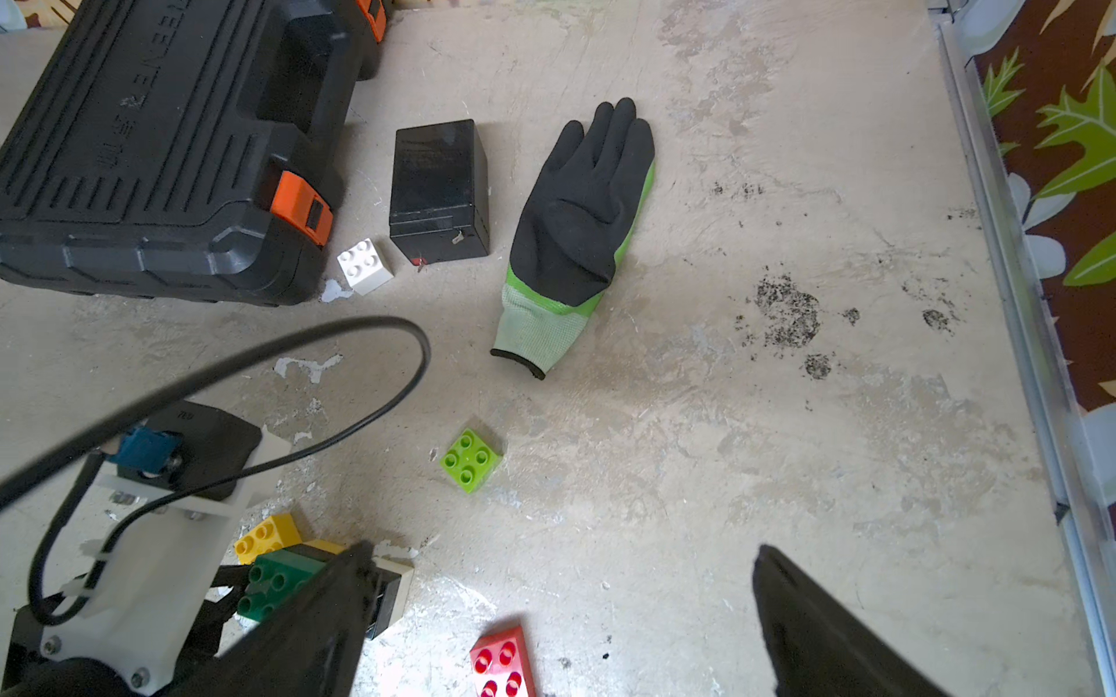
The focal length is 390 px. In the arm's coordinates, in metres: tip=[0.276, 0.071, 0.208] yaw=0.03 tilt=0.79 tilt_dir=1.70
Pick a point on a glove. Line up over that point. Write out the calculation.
Glove: pixel (580, 224)
Where the gripper would land: (584, 515)
Offset right in the image ≈ 0.001 m
Offset up in the image ≈ 0.207 m
Image right, in the arm's axes = (cos(yaw), sin(yaw)) = (cos(0.03), sin(0.03)) = (1.000, 0.030)
Image up, in the arm's axes = (-sin(yaw), cos(yaw)) = (-0.030, 1.000)
Move = offset right · image right + offset up · image up = 0.001 · (1.000, 0.030) + 0.207 · (-0.030, 1.000) = (-0.005, 0.207) m
Target = tip + move = (0.276, 0.071) + (-0.005, 0.207) = (0.271, 0.278) m
Length of the move = √((-0.005)² + 0.207²) = 0.207 m
Lined up before moving (within 0.02 m)? 0.207 ≥ 0.02, so no
